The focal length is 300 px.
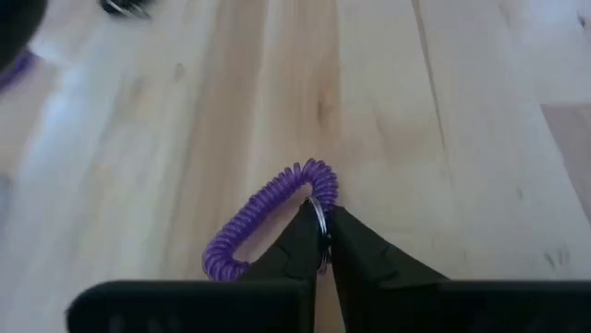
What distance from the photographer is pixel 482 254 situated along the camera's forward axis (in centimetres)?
11.1

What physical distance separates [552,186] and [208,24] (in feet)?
0.685

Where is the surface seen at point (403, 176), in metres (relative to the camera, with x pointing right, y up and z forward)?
(0.046, -0.003, 0.130)

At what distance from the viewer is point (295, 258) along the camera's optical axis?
6.7 cm

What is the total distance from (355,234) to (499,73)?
0.407 feet

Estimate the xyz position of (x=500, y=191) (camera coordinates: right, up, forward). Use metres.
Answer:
(0.082, -0.009, 0.120)

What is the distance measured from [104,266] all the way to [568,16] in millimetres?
260

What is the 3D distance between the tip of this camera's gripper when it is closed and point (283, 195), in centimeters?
2.7

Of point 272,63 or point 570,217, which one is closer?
point 570,217

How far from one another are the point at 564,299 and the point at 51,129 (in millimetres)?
234

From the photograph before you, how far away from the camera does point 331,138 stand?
0.474 feet

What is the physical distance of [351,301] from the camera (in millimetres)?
77

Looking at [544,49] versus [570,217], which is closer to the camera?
[570,217]

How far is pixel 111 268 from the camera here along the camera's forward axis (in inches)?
5.20

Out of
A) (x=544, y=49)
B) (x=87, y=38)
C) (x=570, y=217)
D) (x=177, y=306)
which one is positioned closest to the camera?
(x=177, y=306)

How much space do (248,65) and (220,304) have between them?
16.2 centimetres

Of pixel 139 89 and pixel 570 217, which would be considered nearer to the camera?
pixel 570 217

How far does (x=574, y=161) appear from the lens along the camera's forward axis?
12.1cm

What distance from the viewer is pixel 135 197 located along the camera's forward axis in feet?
0.482

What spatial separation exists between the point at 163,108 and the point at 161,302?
0.514ft

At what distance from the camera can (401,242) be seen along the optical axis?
0.118 m

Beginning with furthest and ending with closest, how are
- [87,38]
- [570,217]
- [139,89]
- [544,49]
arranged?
[87,38], [139,89], [544,49], [570,217]

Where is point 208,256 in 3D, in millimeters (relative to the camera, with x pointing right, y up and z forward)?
(-36, -35, 121)

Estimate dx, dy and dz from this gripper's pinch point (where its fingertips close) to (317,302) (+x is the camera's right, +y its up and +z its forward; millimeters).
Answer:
(-3, -31, 3)

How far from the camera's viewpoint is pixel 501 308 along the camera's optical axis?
36mm

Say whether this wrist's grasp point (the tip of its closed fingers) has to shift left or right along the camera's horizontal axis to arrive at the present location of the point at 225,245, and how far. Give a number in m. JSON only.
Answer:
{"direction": "left", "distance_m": 0.039}

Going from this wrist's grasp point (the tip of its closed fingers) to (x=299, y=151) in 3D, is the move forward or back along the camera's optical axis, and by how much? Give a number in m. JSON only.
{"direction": "forward", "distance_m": 0.034}
